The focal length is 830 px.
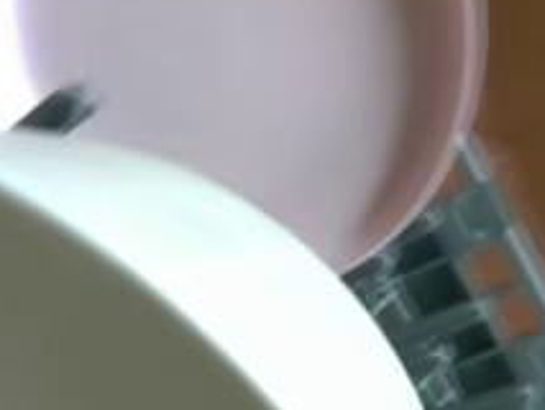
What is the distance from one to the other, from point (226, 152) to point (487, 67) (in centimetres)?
46.6

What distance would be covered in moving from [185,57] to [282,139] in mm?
45

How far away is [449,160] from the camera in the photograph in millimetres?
289

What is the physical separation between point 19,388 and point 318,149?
0.201 m

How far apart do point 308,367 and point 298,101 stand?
24.0 centimetres

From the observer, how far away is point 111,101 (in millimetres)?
325

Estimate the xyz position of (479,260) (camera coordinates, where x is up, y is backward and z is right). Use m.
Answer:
(-0.030, -0.459, 0.117)

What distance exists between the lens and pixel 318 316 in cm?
9.8

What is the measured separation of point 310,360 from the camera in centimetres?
8.6

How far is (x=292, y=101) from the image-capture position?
1.043ft

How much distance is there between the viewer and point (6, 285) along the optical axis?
0.122 m

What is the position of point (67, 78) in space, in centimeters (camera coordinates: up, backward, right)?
(4.3, -32.2, -6.9)

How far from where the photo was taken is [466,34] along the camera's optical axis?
0.275 m

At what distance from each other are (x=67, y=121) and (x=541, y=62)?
0.513 meters

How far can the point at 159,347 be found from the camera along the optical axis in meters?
0.118

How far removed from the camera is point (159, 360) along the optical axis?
11.9 centimetres

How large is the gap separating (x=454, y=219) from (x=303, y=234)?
167 mm

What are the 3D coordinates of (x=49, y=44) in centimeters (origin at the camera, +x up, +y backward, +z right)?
(5.4, -31.9, -7.4)
